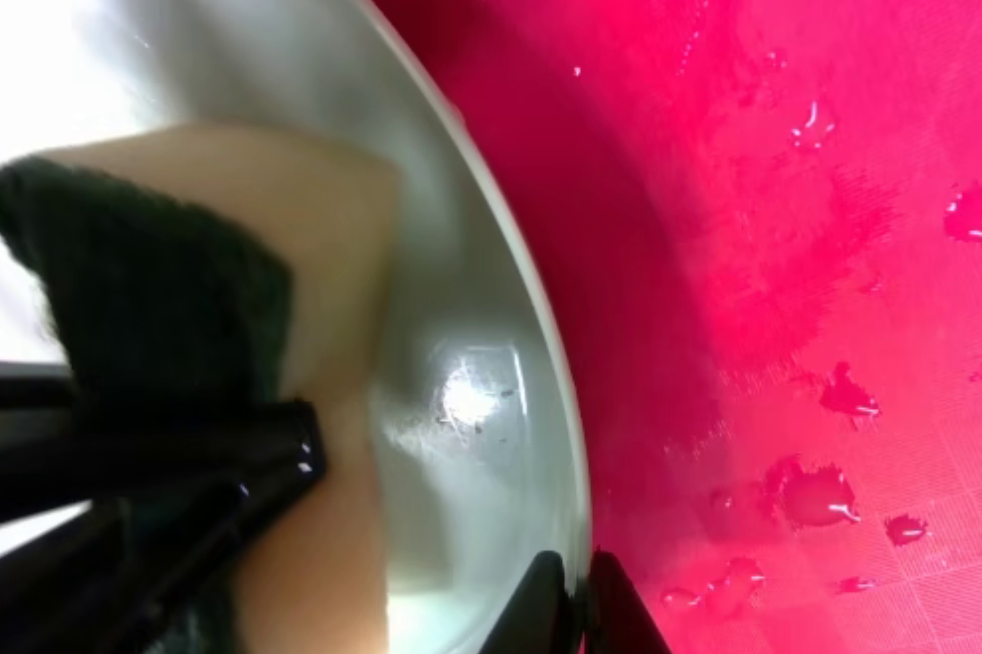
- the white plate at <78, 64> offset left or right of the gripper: Left: 8 centimetres.
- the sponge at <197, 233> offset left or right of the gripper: Left: 5 centimetres.
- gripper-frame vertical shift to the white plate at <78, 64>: Up: 7 centimetres.
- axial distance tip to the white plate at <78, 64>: 4 centimetres.
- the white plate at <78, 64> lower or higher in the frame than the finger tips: Higher.
